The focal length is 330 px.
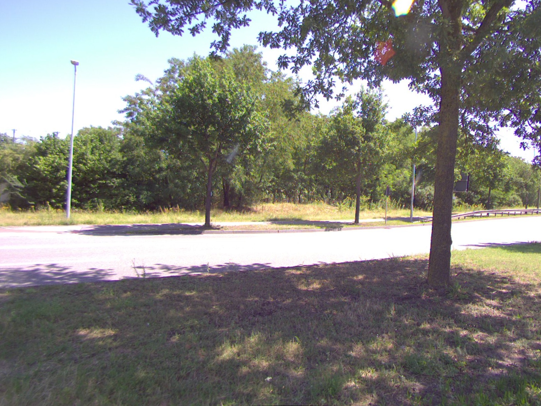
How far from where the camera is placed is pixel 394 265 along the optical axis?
280 inches

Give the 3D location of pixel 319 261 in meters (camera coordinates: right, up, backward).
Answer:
(1.26, -1.44, -8.42)

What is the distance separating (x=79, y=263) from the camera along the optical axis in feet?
25.8

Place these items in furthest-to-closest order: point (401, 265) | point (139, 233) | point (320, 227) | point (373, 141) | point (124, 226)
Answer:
point (373, 141) → point (320, 227) → point (124, 226) → point (139, 233) → point (401, 265)

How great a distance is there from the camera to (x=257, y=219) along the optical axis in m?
22.9

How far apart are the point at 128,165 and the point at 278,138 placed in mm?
11720

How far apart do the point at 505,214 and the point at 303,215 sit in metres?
26.5

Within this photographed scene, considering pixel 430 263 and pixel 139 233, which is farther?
pixel 139 233

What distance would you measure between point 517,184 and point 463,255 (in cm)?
4523

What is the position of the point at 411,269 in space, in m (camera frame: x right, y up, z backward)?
(2.89, -1.31, -6.66)

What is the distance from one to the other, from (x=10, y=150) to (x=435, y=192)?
2847 centimetres

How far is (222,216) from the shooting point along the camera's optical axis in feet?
75.5

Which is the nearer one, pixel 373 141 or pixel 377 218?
pixel 373 141

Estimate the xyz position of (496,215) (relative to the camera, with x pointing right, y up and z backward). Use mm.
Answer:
(24889, -1283, -35178)

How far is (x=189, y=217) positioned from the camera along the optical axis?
70.8 feet

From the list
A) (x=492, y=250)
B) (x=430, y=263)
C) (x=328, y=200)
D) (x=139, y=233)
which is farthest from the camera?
(x=328, y=200)

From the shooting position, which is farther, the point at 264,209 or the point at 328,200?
the point at 328,200

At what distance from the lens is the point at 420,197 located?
41.6 meters

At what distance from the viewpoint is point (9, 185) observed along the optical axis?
2362 centimetres

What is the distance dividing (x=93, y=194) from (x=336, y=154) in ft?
58.9

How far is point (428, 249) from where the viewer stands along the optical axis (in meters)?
5.19

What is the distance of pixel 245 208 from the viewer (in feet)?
96.8

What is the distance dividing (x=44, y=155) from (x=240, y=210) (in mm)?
14392
